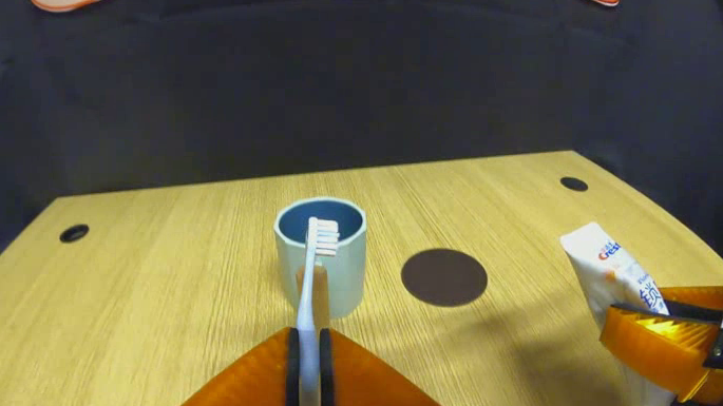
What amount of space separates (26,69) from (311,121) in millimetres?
520

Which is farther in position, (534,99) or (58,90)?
(534,99)

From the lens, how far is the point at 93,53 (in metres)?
0.34

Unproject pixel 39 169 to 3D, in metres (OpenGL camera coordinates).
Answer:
(-0.606, 0.068, -0.422)

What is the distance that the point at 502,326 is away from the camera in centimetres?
26.9

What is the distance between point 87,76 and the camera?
1.168 ft

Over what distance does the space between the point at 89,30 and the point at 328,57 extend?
0.37 m

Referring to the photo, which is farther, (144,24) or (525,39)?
(525,39)

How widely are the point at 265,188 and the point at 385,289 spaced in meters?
0.29

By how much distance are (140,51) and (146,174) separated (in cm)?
24.6

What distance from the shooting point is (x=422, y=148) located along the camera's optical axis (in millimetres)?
586

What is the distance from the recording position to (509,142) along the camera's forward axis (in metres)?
0.62

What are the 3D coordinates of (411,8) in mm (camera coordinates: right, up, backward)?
(87, 319, -418)

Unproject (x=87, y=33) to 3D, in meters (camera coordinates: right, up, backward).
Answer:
(-0.390, 0.288, -0.311)

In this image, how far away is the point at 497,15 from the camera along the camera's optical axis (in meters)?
0.44

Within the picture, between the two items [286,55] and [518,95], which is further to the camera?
[518,95]

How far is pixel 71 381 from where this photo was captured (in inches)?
6.76

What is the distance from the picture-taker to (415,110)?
1.759 ft

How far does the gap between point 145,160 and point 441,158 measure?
52.7 centimetres

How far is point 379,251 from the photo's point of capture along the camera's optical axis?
37.8cm

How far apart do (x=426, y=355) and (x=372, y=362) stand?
16.9 cm
